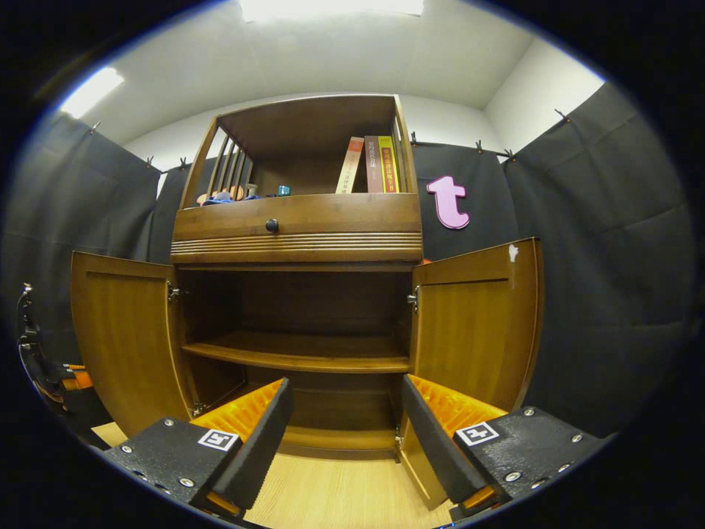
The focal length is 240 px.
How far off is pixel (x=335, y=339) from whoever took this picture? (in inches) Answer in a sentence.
In this image, the depth of pixel (x=335, y=339) is roughly 28.1 inches.
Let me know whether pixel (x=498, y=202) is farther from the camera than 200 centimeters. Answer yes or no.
No
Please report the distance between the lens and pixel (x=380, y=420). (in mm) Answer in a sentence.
In this image, the depth of pixel (x=380, y=420) is roughly 590 millimeters.
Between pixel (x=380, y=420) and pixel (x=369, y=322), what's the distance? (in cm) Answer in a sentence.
The vector from pixel (x=380, y=420) to pixel (x=369, y=322) has a length of 40.6 centimeters.
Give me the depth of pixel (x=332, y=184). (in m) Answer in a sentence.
The range from the camera to pixel (x=332, y=184) is 0.875 meters.
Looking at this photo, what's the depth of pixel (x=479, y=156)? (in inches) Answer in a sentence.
The distance between the lens and pixel (x=479, y=156) is 42.2 inches.
